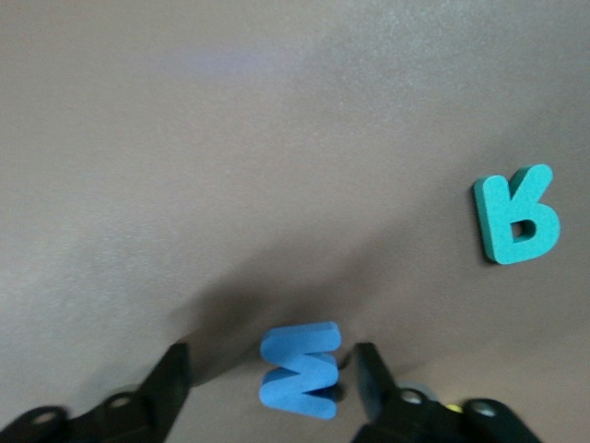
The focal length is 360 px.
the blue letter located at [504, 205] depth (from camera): 13 centimeters
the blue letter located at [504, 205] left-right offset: right: 9 centimeters
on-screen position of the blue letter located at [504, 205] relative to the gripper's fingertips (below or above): above
